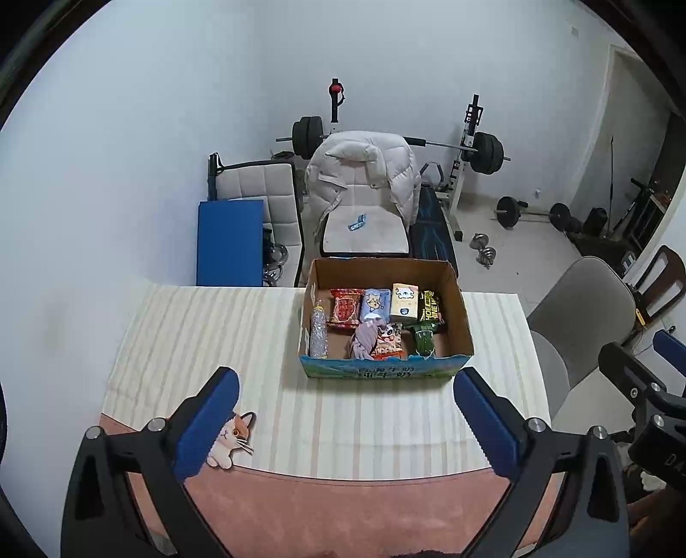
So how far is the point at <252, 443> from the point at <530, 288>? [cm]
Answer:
Roughly 195.1 cm.
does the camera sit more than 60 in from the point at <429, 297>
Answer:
No
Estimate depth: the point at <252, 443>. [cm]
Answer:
The depth is 45.1 cm.
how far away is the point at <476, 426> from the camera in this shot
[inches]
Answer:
About 3.4 in from the camera.
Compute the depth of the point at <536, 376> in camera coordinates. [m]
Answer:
0.519 m, roughly.
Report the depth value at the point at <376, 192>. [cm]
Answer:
It's about 137.5 cm away.
